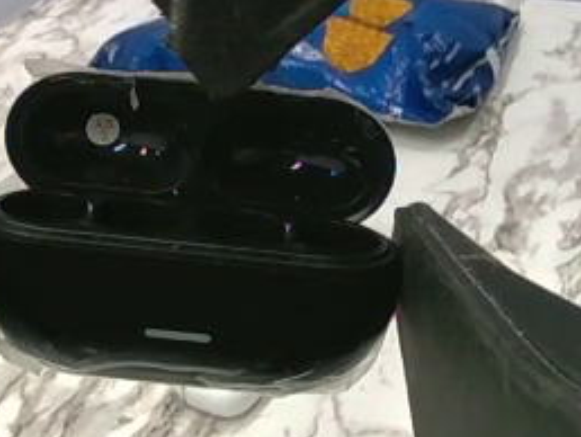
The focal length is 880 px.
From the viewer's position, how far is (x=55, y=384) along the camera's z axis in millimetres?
460

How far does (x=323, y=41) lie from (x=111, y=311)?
54.2 cm

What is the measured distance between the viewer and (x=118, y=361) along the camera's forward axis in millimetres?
135

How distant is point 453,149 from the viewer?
0.576 m

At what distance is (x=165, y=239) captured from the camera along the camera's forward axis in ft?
0.426

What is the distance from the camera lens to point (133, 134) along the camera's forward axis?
5.34 inches

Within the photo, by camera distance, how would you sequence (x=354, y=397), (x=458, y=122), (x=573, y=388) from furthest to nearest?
(x=458, y=122)
(x=354, y=397)
(x=573, y=388)

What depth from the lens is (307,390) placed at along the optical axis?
0.468ft

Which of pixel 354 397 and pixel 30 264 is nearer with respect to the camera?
pixel 30 264

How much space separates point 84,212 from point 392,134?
481 mm

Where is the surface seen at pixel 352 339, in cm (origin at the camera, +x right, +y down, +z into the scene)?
(0.9, 1.8, 13.6)

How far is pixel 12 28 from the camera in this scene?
2.724ft

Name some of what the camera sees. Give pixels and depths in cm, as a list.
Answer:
- black charging case (179, 291): 13.1 cm

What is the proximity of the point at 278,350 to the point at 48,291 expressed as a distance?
0.116ft

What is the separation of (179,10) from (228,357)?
53 mm

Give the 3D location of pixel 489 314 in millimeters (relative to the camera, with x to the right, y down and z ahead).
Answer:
(22, 10, 100)

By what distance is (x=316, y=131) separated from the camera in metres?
0.139

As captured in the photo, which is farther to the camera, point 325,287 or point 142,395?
point 142,395
